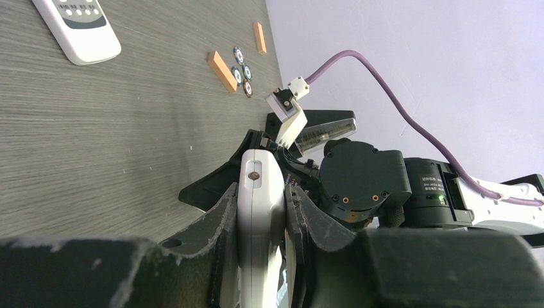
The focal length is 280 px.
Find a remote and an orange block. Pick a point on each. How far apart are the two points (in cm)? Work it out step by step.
Remote: at (74, 17), depth ≈ 23.2 cm
Orange block: at (216, 62), depth ≈ 45.8 cm
Difference in the image plane ≈ 8.4 cm
Depth difference = 45.8 - 23.2 = 22.6 cm
Total distance = √(difference in the image plane² + depth difference²) = √(8.4² + 22.6²) = 24.1 cm
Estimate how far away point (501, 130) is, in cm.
71.7
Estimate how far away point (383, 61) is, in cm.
79.3
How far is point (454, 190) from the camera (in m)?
0.28
